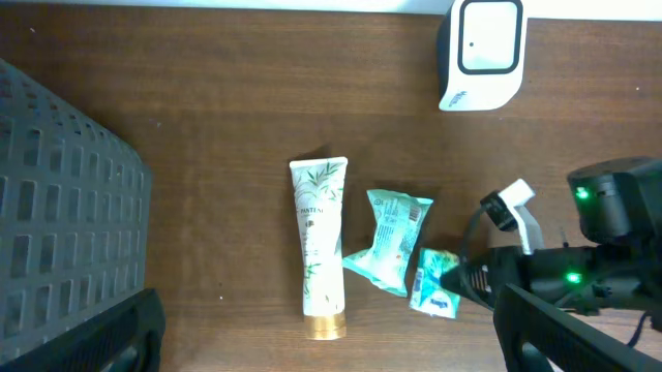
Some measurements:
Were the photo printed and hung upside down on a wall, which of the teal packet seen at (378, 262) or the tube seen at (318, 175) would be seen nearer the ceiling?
The teal packet
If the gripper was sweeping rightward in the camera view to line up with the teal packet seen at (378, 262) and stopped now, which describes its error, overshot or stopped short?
Stopped short
